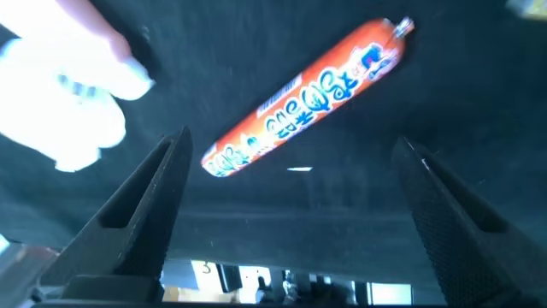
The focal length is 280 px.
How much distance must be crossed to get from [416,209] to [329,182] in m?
0.12

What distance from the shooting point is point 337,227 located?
27.1cm

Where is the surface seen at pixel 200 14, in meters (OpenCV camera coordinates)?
(-0.041, -0.082, 0.159)

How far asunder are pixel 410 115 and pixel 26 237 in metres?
0.72

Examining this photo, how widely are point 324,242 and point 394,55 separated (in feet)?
0.71

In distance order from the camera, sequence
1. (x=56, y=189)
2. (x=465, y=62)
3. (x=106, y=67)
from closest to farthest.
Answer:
(x=465, y=62), (x=106, y=67), (x=56, y=189)

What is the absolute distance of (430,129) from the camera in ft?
0.57

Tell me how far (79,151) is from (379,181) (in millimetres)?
252

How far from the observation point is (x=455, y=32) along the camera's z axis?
0.435ft

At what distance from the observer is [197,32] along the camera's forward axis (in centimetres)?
16.7

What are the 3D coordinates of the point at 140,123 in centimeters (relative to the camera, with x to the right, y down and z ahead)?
(-11.3, -2.9, 23.8)

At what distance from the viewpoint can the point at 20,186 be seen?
386 mm

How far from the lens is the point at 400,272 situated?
30.1cm

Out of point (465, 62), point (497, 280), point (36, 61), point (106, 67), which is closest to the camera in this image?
point (497, 280)

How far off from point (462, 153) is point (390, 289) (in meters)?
0.23

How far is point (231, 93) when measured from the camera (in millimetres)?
193

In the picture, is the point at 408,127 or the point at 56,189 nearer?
the point at 408,127

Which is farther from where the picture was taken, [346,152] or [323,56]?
[346,152]

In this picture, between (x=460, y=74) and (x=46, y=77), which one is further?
(x=46, y=77)

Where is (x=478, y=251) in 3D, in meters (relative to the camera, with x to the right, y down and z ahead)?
(0.054, 0.025, 0.072)

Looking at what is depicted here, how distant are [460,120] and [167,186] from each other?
16.5cm

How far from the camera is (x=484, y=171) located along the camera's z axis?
0.18m

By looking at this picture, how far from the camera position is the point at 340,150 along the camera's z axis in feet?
0.67
